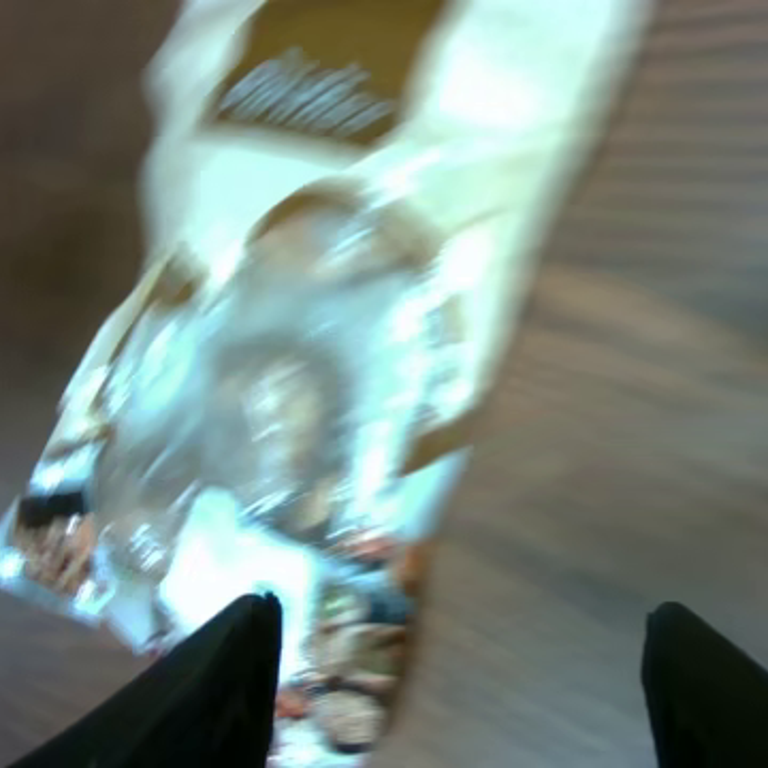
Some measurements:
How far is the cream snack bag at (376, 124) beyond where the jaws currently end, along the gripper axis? Approx. 11.3 centimeters.
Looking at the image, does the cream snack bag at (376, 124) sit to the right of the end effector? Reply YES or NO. NO.
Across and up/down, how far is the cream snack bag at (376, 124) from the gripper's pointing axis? 2.4 centimeters to the left; 5.8 centimeters up.
